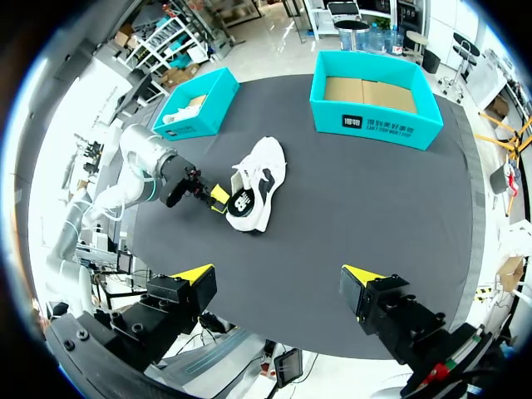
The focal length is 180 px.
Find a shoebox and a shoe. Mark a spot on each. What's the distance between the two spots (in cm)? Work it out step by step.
Shoebox: pixel (370, 96), depth: about 47.4 cm
Shoe: pixel (261, 170), depth: about 44.6 cm
Gap across the image: about 47.8 cm
Depth gap = 47.4 - 44.6 = 2.8 cm
Distance = sqrt(gap across the image^2 + depth gap^2) = sqrt(47.8^2 + 2.8^2) = 47.9 cm
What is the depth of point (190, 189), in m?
0.389
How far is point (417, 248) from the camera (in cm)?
34.9
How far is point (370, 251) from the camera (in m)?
0.394
